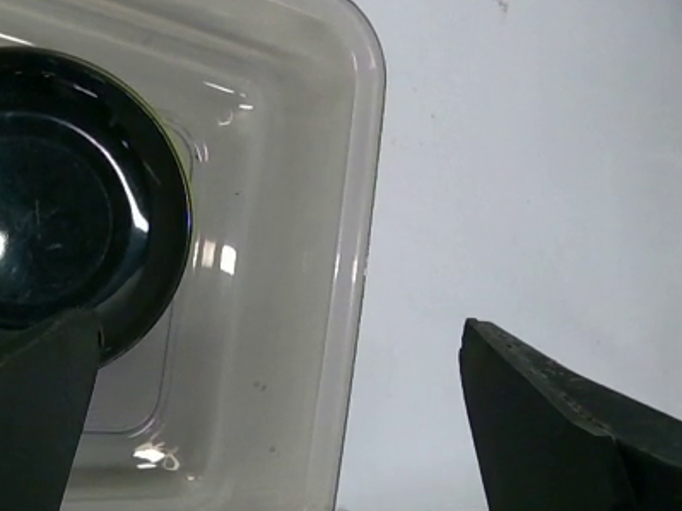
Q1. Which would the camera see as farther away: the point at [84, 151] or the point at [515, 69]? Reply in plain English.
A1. In this photo, of the point at [84, 151] and the point at [515, 69], the more distant one is the point at [515, 69].

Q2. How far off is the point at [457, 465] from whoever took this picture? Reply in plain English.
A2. From where the picture was taken, the point at [457, 465] is about 0.492 meters away.

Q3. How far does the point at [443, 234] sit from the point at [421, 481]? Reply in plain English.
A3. The straight-line distance between the point at [421, 481] and the point at [443, 234] is 0.174 meters.

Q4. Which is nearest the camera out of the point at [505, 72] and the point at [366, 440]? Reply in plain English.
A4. Between the point at [366, 440] and the point at [505, 72], the nearer to the camera turns out to be the point at [366, 440].

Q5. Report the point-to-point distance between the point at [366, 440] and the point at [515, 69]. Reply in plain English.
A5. Measured point to point, the point at [366, 440] and the point at [515, 69] are 0.301 meters apart.

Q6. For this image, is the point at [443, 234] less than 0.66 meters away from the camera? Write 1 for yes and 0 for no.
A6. 1

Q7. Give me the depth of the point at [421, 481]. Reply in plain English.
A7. The point at [421, 481] appears at a camera distance of 0.475 meters.

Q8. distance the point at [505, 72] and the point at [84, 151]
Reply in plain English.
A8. The 3D distance between the point at [505, 72] and the point at [84, 151] comes to 0.331 meters.

